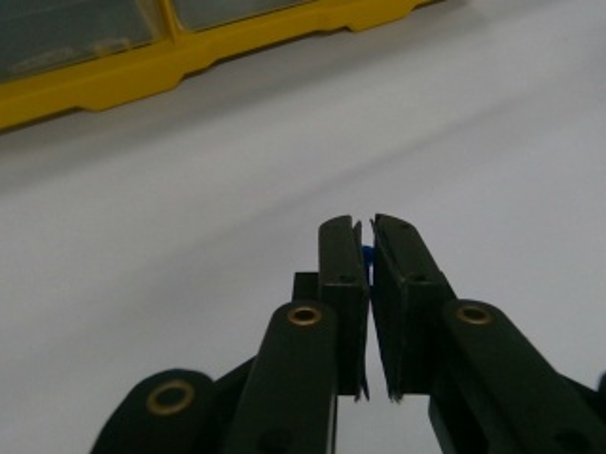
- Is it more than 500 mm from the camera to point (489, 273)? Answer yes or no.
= no
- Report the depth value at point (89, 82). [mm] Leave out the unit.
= 236
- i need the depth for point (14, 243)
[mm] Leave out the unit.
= 202
